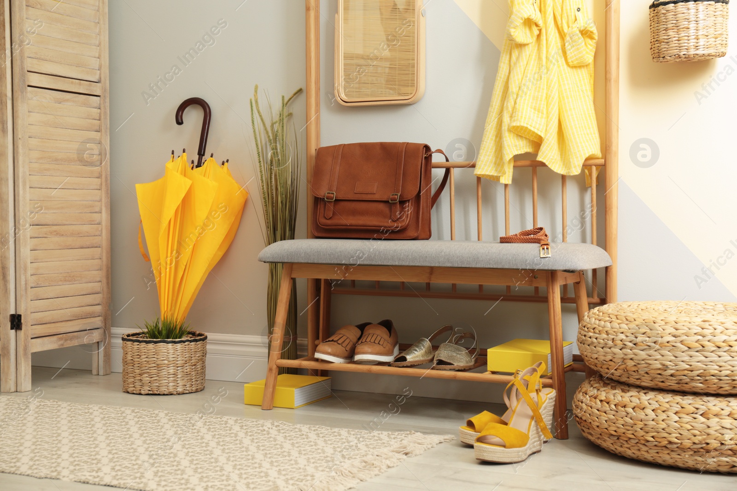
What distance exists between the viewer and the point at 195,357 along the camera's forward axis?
7.34 ft

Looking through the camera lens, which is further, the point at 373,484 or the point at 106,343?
the point at 106,343

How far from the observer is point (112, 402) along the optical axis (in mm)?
2074

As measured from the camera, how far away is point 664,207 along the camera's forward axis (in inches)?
76.4

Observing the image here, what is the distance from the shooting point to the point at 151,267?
8.68ft

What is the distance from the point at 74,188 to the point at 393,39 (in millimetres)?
1285

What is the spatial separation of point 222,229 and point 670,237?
1479 millimetres

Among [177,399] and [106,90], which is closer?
[177,399]

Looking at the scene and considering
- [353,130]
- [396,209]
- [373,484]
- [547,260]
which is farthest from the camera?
[353,130]

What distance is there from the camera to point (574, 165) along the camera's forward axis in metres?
1.90

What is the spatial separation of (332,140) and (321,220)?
1.39 feet

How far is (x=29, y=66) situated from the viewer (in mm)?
2266

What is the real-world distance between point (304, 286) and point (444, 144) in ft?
2.32

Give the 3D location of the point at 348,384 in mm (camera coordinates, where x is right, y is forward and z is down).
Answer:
(-71, 2295, 482)

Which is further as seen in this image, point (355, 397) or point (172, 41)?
point (172, 41)

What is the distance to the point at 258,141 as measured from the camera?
8.00 ft

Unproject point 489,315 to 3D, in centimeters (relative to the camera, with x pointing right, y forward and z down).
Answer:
(39, 212, 22)

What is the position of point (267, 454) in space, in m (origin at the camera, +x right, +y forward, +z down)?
(-0.23, 1.50, 0.48)

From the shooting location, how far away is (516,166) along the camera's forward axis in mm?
2037

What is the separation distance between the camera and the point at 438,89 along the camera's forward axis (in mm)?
2197

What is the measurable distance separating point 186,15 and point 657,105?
174 cm

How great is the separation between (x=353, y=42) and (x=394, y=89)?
22 centimetres

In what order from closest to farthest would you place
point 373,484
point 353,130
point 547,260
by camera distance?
point 373,484
point 547,260
point 353,130
